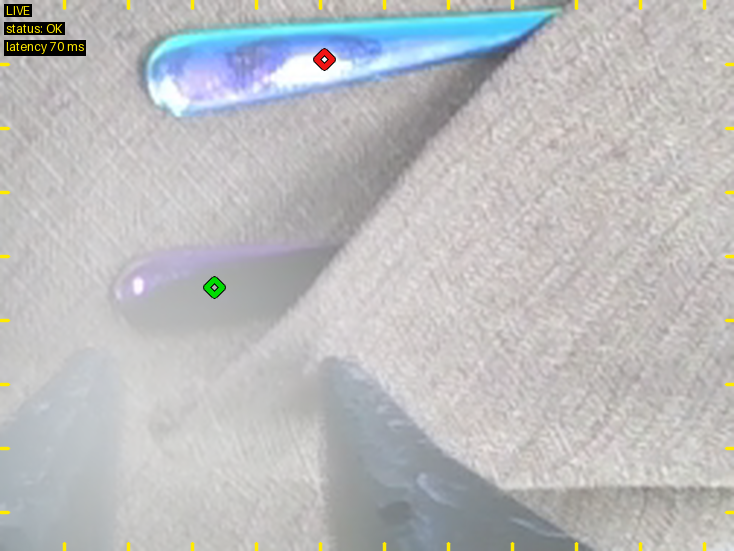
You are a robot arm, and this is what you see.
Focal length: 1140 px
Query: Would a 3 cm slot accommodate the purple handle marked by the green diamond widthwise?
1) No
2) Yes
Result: 2
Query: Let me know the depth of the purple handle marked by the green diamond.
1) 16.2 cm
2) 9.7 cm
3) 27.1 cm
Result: 1
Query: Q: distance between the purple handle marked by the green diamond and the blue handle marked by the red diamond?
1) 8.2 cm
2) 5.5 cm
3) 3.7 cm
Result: 3
